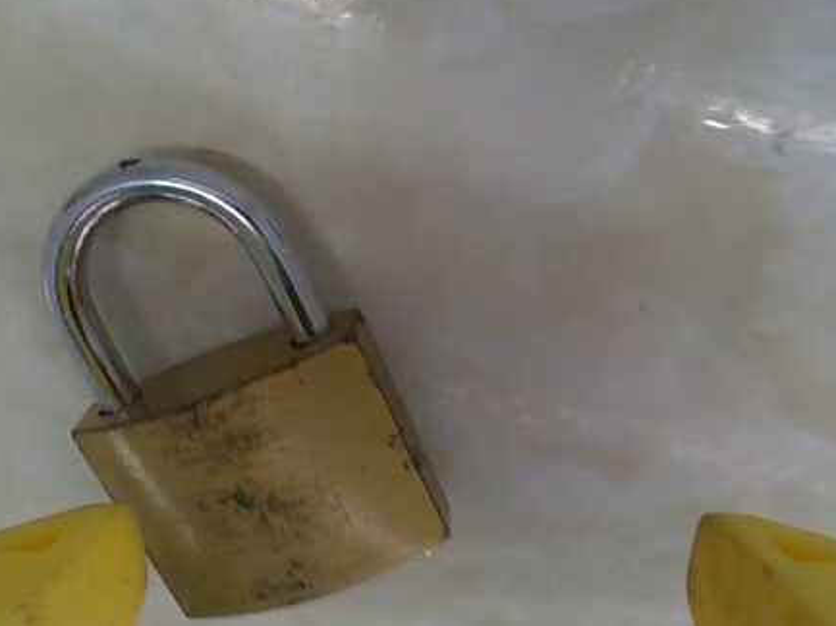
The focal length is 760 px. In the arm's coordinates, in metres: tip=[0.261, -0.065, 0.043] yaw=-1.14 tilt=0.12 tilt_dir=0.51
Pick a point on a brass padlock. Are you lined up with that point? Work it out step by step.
Brass padlock: at (265, 458)
Spot straight below the gripper: (417, 447)
Gap right in the image: about -0.022 m
Gap up in the image: about 0.001 m
Image right, in the arm's axes = (cos(yaw), sin(yaw)) = (cos(-1.14), sin(-1.14)) = (0.418, -0.909)
Image up, in the arm's axes = (-sin(yaw), cos(yaw)) = (0.909, 0.418)
Move = gap right * image right + gap up * image up = -0.022 * (0.418, -0.909) + 0.001 * (0.909, 0.418) = (-0.008, 0.020) m
Goal = tip + move = (0.261, -0.065) + (-0.008, 0.020) = (0.253, -0.045) m
Length of the move = sqrt((-0.008)^2 + 0.020^2) = 0.022 m
Lined up (within 0.02 m)? 0.022 >= 0.02, so no
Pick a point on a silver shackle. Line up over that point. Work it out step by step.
Silver shackle: at (184, 182)
Spot straight below the gripper: (417, 447)
Gap right in the image: about -0.033 m
Gap up in the image: about 0.041 m
Image right, in the arm's axes = (cos(yaw), sin(yaw)) = (cos(-1.14), sin(-1.14)) = (0.418, -0.909)
Image up, in the arm's axes = (-sin(yaw), cos(yaw)) = (0.909, 0.418)
Move = gap right * image right + gap up * image up = -0.033 * (0.418, -0.909) + 0.041 * (0.909, 0.418) = (0.023, 0.047) m
Goal = tip + move = (0.261, -0.065) + (0.023, 0.047) = (0.284, -0.018) m
Length of the move = sqrt(0.023^2 + 0.047^2) = 0.052 m
Already lined up (within 0.02 m)? 0.052 >= 0.02, so no
